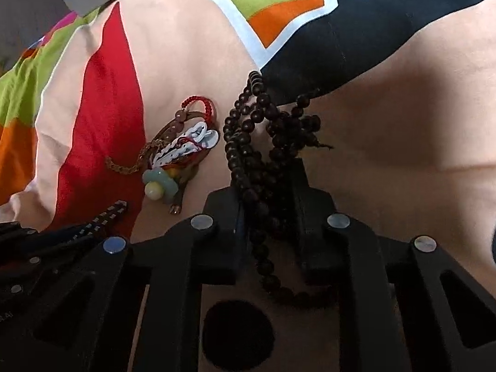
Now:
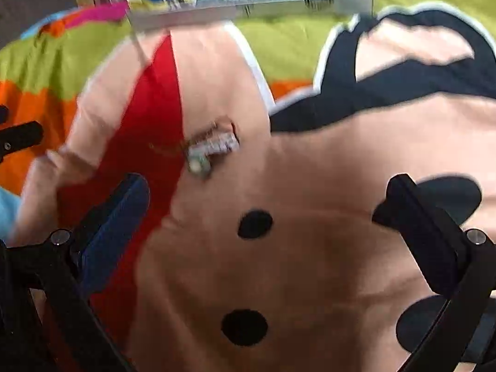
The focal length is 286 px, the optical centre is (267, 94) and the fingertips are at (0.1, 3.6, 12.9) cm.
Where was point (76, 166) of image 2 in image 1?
[38, 208]
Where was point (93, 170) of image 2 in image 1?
[51, 211]
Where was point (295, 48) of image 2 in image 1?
out of view
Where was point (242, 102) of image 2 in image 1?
[217, 65]
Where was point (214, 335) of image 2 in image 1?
out of view
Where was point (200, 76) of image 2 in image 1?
[158, 45]
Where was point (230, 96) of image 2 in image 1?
[199, 61]
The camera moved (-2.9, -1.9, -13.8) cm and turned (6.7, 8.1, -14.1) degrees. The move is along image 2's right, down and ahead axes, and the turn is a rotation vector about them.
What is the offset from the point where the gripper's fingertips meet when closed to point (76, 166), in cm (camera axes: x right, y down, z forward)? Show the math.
Match in image 1: (38, 208)
Lens distortion: too large to triangulate
Estimated depth ≈ 27.1 cm
Right of the camera ≈ -22.3 cm
Down from the camera ≈ 8.3 cm
Offset = (right, down, depth) − fingertips = (-22.3, 8.3, 27.1) − (0.1, 3.6, 12.9) = (-22.4, 4.7, 14.2) cm
Between the fingers? no
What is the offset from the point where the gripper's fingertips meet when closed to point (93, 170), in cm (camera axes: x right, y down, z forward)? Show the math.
Match in image 1: (51, 211)
Lens distortion: too large to triangulate
Estimated depth ≈ 27.5 cm
Right of the camera ≈ -20.0 cm
Down from the camera ≈ 8.7 cm
Offset = (right, down, depth) − fingertips = (-20.0, 8.7, 27.5) − (0.1, 3.6, 12.9) = (-20.1, 5.1, 14.6) cm
Between the fingers? no
